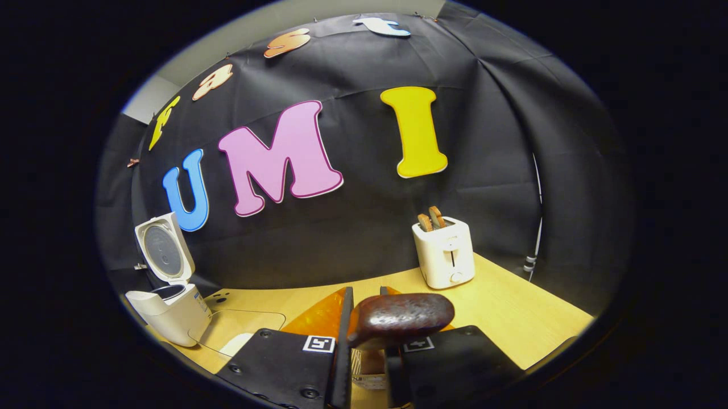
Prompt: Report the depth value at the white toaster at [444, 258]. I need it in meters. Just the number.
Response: 0.371

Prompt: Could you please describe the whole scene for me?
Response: This is a round, wide-angle view of a light wooden table in front of a black cloth backdrop, with large colourful letters spelling "Fast UMI". A white appliance with its lid open stands on the left of the table, and a white toaster stands on the right. In the foreground, a gripper is by a smooth, dark brown object.

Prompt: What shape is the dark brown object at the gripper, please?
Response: A rounded, elongated oval.

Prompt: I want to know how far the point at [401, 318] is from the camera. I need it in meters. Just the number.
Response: 0.053

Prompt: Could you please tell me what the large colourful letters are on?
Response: The letters are on the black cloth backdrop.

